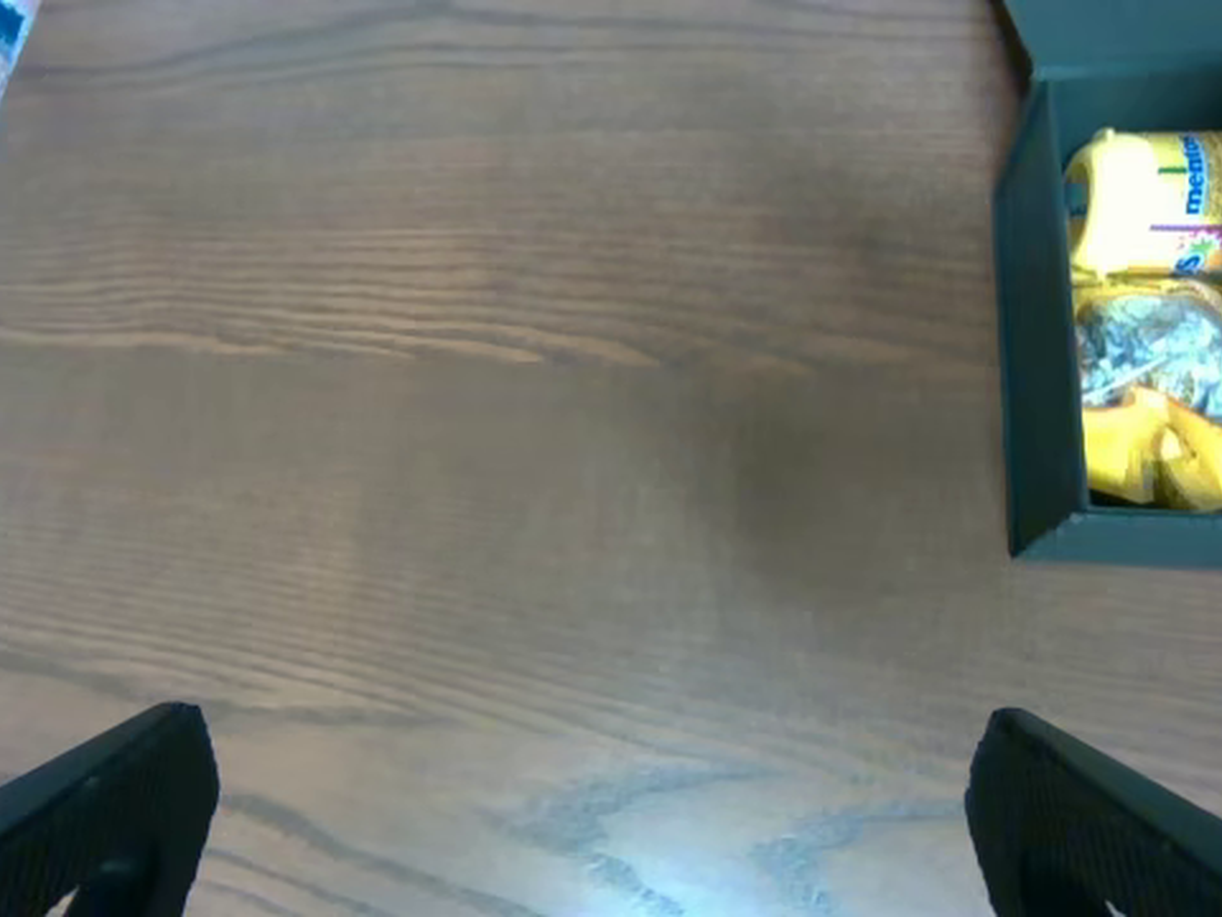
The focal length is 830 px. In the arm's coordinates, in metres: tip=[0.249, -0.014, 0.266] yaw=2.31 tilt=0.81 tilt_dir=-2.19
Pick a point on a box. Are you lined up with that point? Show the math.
Box: at (1134, 64)
Where the gripper would land, going straight down: (716, 748)
Error right in the picture ≈ 0.177 m
Error up in the picture ≈ 0.253 m
Picture right, in the arm's axes = (cos(yaw), sin(yaw)) = (cos(2.31), sin(2.31)) = (-0.674, 0.739)
Picture up, in the arm's axes = (-sin(yaw), cos(yaw)) = (-0.739, -0.674)
Move = error right × picture right + error up × picture up = 0.177 × (-0.674, 0.739) + 0.253 × (-0.739, -0.674) = (-0.306, -0.040) m
New position = tip + move = (0.249, -0.014) + (-0.306, -0.040) = (-0.057, -0.054) m
Distance to move = √((-0.306)² + (-0.040)²) = 0.309 m
Lined up (within 0.02 m)? 0.309 ≥ 0.02, so no
